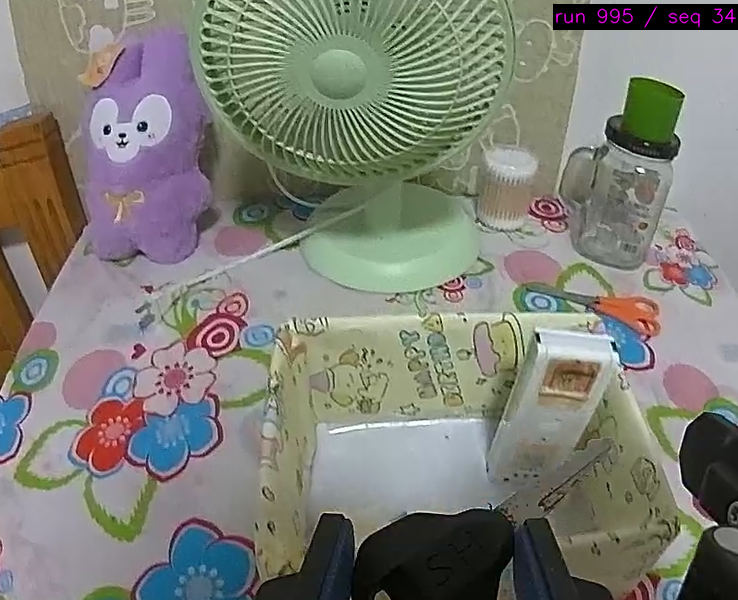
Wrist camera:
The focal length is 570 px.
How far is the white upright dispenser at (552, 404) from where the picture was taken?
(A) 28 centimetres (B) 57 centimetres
A
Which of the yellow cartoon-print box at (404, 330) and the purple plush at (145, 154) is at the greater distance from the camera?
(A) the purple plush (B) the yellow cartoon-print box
A
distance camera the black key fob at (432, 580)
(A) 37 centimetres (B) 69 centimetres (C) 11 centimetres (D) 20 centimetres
C
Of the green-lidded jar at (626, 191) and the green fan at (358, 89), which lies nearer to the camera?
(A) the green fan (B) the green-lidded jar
A
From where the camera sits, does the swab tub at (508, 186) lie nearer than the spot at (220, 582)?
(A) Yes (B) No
B
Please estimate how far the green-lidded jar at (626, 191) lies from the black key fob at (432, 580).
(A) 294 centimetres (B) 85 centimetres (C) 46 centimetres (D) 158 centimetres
C
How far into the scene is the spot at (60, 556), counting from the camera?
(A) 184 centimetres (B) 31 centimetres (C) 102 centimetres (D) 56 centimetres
B
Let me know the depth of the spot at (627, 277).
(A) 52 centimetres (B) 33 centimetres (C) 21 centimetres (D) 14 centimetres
A
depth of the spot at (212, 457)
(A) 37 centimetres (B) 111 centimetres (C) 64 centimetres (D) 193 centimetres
A
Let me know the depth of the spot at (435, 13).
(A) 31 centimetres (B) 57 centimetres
A
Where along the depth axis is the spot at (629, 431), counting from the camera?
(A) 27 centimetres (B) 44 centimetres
A
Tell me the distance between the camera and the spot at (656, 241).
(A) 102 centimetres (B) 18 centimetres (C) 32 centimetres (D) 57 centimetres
D
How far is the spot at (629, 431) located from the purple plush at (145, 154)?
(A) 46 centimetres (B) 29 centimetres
A
